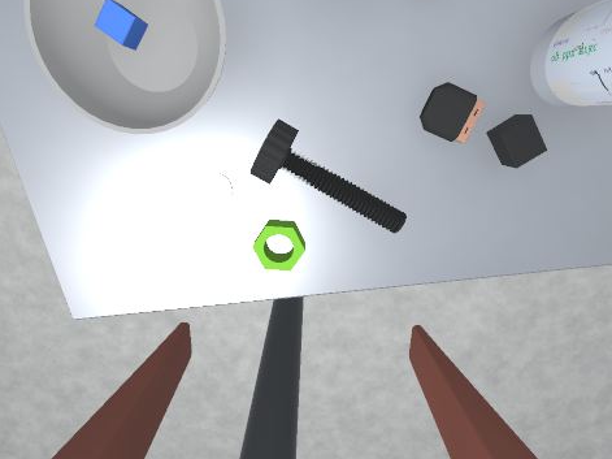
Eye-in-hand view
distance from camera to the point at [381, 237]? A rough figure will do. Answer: Roughly 254 millimeters
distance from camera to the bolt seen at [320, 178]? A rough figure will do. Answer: Roughly 215 millimeters
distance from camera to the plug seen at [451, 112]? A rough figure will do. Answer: Roughly 215 millimeters
